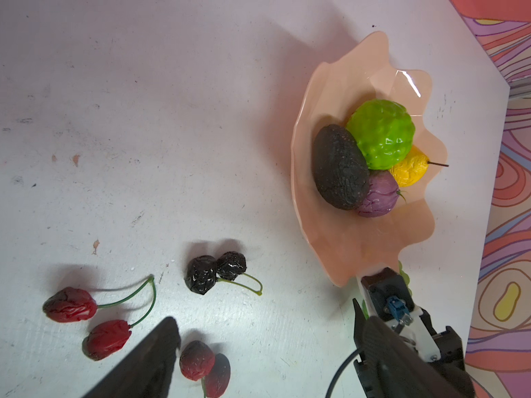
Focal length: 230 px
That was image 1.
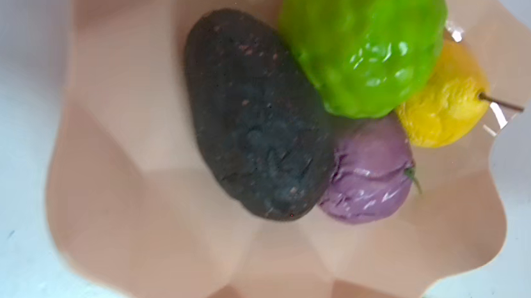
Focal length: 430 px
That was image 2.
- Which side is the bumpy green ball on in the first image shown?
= right
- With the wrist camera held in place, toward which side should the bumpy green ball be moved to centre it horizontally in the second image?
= left
